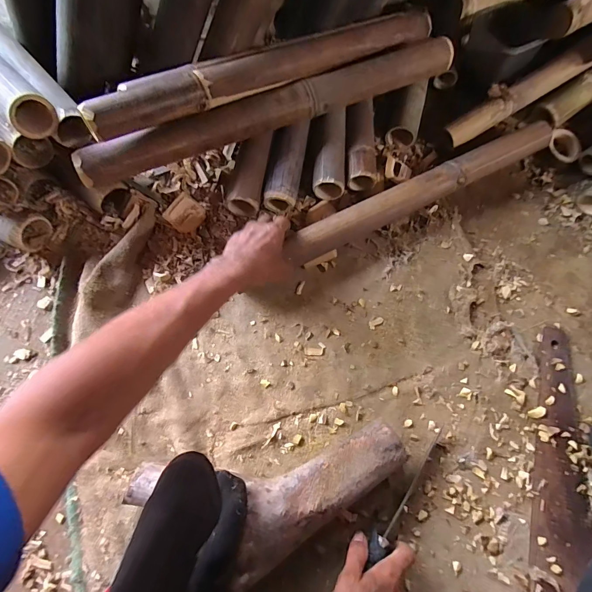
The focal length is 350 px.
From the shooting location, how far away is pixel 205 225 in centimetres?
61.1

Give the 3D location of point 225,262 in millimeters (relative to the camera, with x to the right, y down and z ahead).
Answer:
(-89, -43, 438)

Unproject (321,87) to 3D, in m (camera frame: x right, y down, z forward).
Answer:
(0.042, -0.339, 0.565)

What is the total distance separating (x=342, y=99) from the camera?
589 mm

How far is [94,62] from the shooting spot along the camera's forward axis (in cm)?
61.2

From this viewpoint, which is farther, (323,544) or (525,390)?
(525,390)

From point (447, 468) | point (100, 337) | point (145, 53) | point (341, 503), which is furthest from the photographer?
point (145, 53)

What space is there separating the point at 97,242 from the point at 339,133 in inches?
18.19

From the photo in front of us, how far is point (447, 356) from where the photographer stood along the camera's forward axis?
22.51 inches

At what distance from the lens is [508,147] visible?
2.084ft

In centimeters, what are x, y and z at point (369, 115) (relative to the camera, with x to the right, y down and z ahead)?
(13.8, -33.9, 65.1)

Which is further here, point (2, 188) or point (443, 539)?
point (2, 188)

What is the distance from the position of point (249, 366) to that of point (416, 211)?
0.406 metres

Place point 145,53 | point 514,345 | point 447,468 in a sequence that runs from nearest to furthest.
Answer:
1. point 447,468
2. point 514,345
3. point 145,53

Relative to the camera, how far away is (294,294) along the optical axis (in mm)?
599

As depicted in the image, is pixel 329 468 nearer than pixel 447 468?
Yes

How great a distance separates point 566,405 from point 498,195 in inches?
15.12

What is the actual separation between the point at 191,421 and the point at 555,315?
63.4 cm

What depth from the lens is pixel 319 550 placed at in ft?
1.599

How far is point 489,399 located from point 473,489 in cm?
13.6

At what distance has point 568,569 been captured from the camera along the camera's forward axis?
47.6 cm

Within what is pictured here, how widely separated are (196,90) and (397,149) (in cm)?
38.2

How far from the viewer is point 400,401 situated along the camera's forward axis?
549 mm
